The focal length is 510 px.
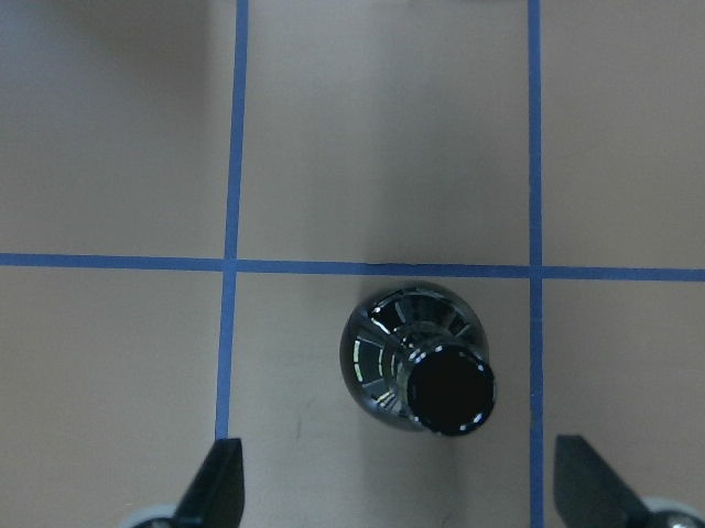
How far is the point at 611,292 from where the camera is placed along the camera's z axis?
399 millimetres

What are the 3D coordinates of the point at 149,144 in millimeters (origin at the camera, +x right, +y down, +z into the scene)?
(-167, -95, 408)

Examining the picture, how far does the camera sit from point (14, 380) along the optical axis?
0.391m

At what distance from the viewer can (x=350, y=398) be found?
0.391 meters

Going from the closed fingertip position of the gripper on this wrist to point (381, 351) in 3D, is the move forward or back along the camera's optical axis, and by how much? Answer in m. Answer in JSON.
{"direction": "forward", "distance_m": 0.070}

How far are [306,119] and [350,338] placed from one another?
0.221 meters

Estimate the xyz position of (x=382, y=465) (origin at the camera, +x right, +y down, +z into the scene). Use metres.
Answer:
(0.019, 0.154, 0.386)

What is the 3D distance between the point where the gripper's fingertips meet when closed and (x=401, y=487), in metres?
0.251

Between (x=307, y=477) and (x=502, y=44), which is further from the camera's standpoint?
(x=502, y=44)

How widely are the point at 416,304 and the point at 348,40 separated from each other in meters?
0.270

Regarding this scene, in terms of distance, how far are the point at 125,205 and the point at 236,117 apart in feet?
0.370

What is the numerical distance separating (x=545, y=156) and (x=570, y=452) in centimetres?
31.9

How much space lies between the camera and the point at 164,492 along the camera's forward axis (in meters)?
0.384

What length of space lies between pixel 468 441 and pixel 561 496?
25.8 centimetres

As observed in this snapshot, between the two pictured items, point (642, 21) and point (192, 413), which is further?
point (642, 21)

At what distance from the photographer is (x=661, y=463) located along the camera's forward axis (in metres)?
0.387

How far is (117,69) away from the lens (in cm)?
41.4

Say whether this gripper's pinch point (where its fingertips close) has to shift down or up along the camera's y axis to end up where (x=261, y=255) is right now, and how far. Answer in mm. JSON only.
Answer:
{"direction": "up", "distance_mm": 64}

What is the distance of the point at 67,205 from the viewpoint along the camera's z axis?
1.325ft

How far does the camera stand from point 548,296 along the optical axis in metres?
0.398

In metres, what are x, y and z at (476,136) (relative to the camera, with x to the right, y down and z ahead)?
(0.096, -0.102, 0.410)

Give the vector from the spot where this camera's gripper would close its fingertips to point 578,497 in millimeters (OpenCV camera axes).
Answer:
(45, 2, -30)

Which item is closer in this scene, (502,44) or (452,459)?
(452,459)

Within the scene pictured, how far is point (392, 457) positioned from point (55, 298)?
289 millimetres

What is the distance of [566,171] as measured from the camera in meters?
0.407
